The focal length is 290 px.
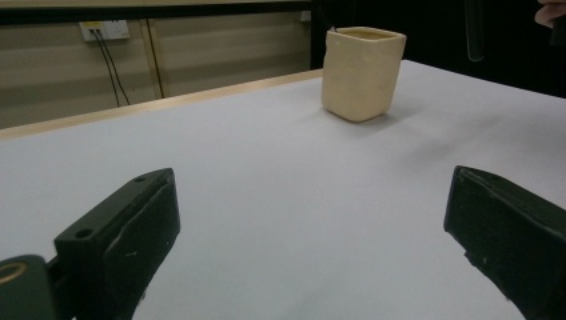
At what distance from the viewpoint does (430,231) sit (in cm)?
23.2

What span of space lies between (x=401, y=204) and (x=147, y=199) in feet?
0.771

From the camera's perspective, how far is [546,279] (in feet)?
0.205

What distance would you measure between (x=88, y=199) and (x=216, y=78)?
4.743 feet

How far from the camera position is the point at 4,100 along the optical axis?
1111 millimetres

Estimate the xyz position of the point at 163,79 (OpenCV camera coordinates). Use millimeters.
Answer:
(-603, -409, 1451)

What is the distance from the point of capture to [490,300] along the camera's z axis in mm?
184

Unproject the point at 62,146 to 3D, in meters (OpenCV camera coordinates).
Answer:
(-0.253, -0.017, 0.328)

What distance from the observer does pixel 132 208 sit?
66mm

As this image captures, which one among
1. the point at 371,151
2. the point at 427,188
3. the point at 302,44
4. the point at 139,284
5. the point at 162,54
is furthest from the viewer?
the point at 302,44

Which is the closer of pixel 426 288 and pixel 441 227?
pixel 426 288

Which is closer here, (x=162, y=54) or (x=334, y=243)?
(x=334, y=243)

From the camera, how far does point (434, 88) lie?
52.2 centimetres

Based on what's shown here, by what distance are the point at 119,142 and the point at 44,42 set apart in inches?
44.92

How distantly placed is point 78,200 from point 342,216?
23.1 cm

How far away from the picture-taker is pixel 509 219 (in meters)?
0.070

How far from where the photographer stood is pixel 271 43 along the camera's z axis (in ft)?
5.508

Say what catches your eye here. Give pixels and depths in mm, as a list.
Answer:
- cup [361, 72]: 352 mm
